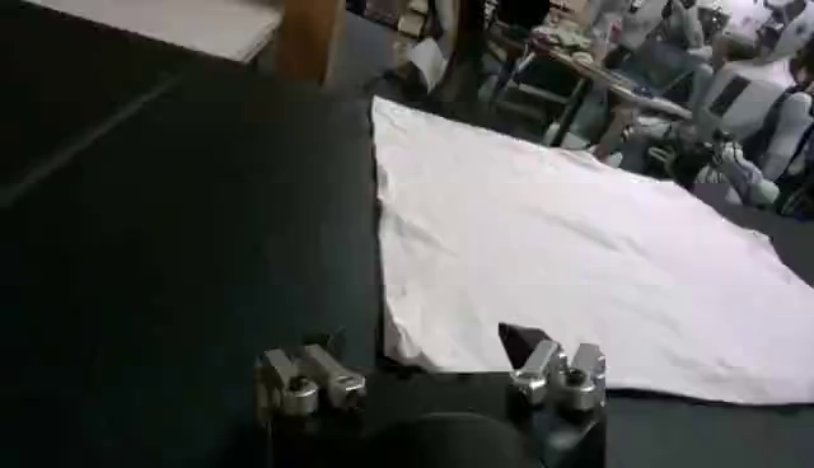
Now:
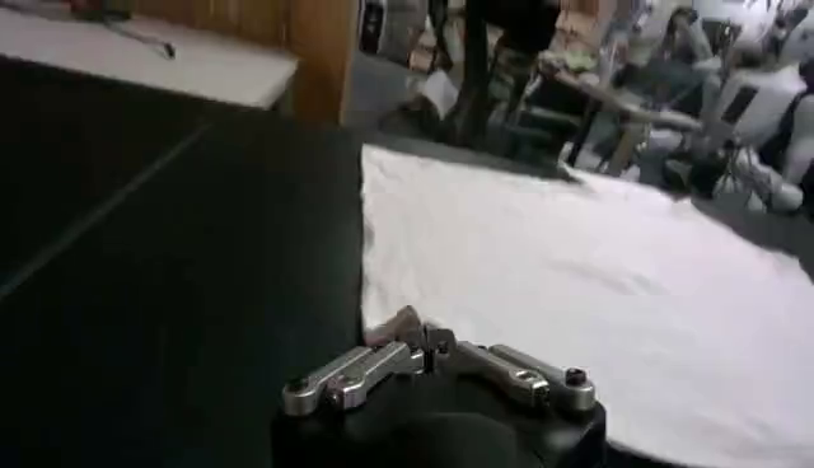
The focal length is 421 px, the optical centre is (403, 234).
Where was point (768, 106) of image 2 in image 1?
[757, 100]
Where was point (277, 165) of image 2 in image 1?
[258, 129]
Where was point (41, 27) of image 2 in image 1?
out of view
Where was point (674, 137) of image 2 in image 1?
[661, 125]
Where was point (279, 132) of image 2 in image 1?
[260, 91]
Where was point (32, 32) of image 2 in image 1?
out of view
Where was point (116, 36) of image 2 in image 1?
out of view
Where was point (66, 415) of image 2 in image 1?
out of view
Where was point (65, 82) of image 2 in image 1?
out of view
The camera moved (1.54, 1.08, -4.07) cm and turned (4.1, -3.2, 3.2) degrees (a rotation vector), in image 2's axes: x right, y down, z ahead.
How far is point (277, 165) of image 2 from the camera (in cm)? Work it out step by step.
Match in image 1: (258, 129)
Lens distortion: small
With the camera's turn undone = (258, 129) rotated by (-4.1, 3.2, -3.2) degrees = (281, 169)
Disparity in x = 281 - 277 = 4 px, too small to triangulate
Depth ≈ 52.2 cm
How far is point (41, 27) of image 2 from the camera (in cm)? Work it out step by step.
Match in image 1: out of view, so can't triangulate
Depth ≈ 86.7 cm
